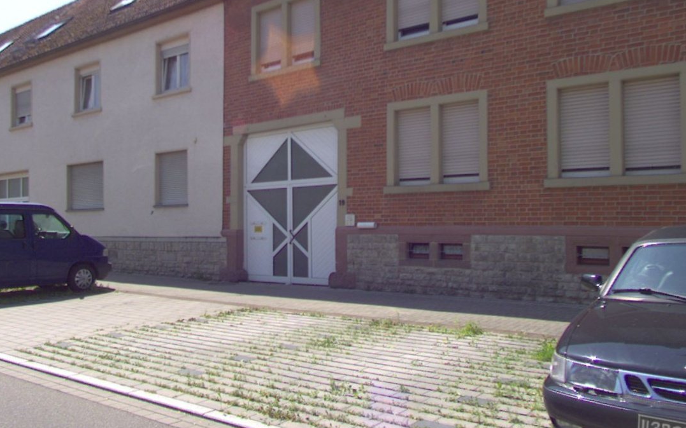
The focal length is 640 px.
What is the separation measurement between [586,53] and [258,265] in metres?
8.39

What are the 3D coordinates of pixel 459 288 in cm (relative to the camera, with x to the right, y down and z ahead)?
(215, 136, 1229)

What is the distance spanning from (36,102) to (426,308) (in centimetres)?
1668

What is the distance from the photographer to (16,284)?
11.9 metres

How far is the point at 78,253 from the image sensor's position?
1303 centimetres

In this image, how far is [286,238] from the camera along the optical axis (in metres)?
17.2

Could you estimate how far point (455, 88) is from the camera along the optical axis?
40.8 feet

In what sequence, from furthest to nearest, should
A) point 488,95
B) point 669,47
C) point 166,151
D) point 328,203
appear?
point 166,151, point 328,203, point 488,95, point 669,47

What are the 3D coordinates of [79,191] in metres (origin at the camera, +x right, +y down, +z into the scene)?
(-8.50, -0.73, 19.66)

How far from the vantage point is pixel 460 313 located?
1012 centimetres

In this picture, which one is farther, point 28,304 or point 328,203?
point 328,203

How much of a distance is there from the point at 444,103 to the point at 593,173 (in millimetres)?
3017

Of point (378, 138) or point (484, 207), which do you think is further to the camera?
point (378, 138)

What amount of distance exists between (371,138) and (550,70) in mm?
3663

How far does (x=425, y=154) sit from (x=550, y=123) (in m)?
2.45

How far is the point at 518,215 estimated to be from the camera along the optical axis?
1178 centimetres

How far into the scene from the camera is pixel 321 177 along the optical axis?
1444 centimetres

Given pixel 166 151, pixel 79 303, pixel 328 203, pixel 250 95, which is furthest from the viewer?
pixel 166 151

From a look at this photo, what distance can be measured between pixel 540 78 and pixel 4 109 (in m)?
19.2

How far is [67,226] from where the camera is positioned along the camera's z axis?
12.9m

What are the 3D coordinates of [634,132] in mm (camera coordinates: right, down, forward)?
(4652, -1278, 10957)

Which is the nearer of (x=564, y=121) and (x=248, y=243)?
(x=564, y=121)

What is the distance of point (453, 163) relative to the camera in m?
12.6
